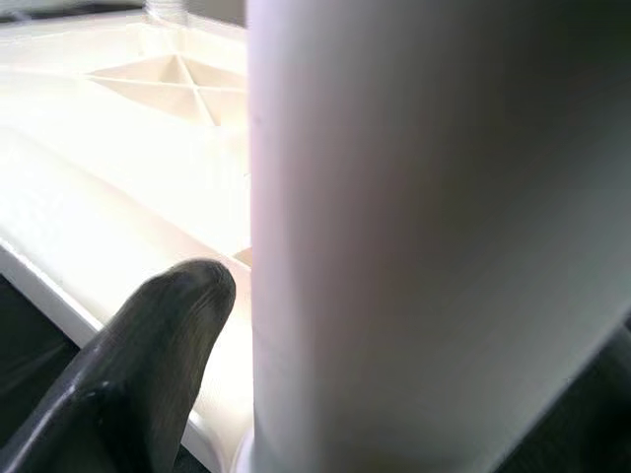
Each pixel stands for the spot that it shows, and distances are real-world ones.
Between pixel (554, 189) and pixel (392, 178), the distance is 0.7 inches.
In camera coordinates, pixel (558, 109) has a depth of 1.4 inches.
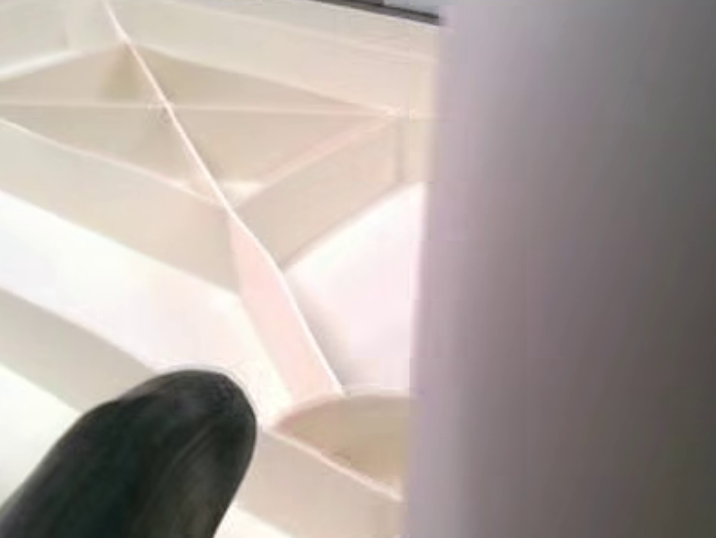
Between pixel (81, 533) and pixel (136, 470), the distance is 0.3 inches.
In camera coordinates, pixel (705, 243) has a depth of 2.9 inches.
